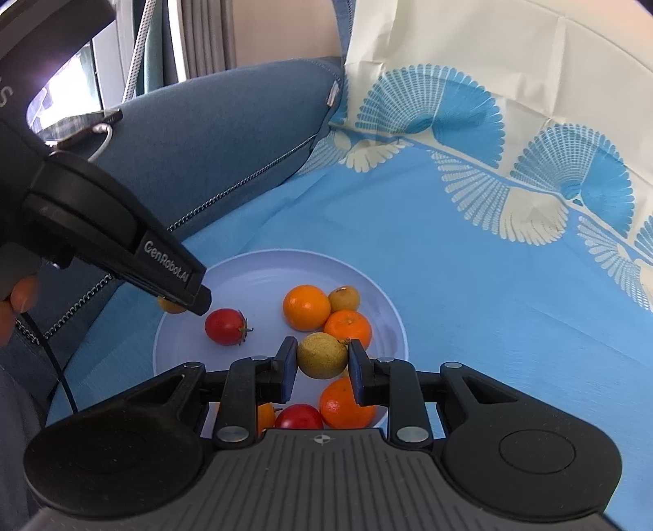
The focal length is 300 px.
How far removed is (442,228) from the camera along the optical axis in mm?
349

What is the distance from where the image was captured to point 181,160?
0.904 feet

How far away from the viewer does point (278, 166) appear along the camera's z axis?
0.416 m

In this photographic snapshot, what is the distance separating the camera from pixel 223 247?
308 mm

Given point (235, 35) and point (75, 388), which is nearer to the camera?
point (75, 388)

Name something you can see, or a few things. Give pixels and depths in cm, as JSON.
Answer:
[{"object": "yellowish round fruit", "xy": [322, 355], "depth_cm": 12.5}]

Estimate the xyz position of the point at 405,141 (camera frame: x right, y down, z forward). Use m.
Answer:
(0.130, -0.213, 0.445)

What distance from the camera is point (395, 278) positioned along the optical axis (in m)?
0.299

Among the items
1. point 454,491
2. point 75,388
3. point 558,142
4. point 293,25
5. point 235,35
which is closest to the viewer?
point 454,491

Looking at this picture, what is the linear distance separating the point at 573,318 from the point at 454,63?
1.377 feet

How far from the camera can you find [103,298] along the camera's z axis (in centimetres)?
23.6

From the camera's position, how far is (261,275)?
277 mm

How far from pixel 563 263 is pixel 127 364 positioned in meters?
0.502

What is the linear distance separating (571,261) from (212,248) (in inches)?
18.03

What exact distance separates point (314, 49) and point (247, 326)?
763 millimetres

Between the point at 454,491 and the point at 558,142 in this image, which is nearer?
the point at 454,491

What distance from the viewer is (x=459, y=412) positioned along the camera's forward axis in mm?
67

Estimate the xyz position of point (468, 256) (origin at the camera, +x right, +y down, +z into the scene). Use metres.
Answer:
(0.165, -0.021, 0.322)
